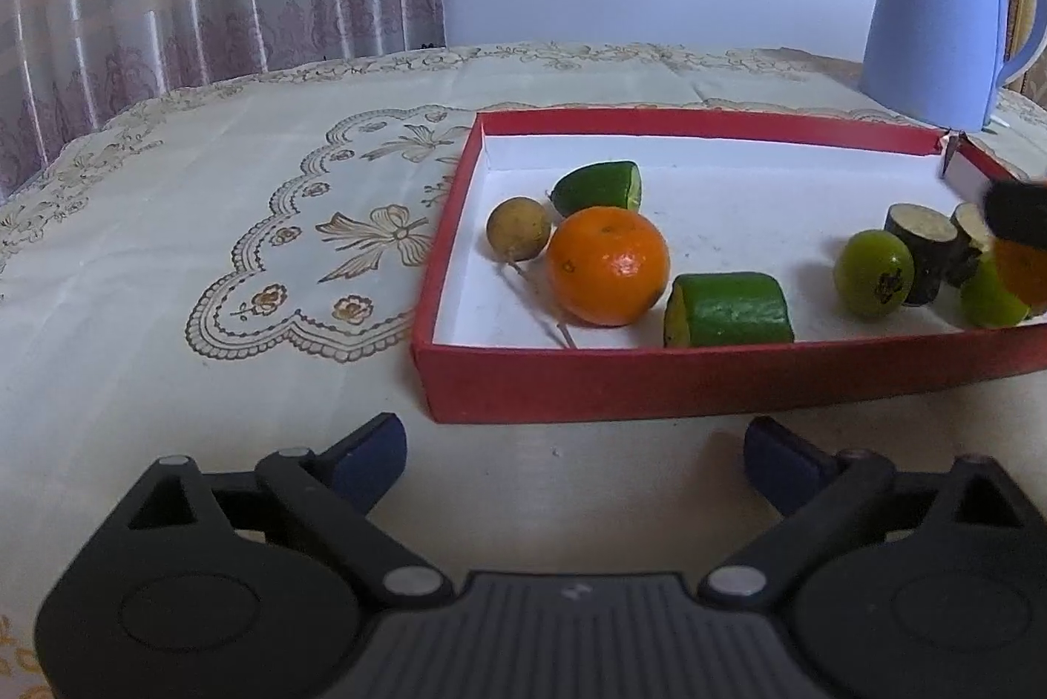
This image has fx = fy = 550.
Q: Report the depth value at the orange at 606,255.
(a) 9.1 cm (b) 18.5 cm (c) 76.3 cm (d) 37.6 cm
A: b
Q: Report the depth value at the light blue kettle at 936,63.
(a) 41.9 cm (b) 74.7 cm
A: a
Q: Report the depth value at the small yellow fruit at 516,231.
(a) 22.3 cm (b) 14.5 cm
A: a
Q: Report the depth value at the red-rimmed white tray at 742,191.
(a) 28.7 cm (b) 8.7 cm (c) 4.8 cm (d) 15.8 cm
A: a
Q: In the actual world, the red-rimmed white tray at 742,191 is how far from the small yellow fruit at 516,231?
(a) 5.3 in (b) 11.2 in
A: a
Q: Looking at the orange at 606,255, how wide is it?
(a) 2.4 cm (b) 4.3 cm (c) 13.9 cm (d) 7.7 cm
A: b
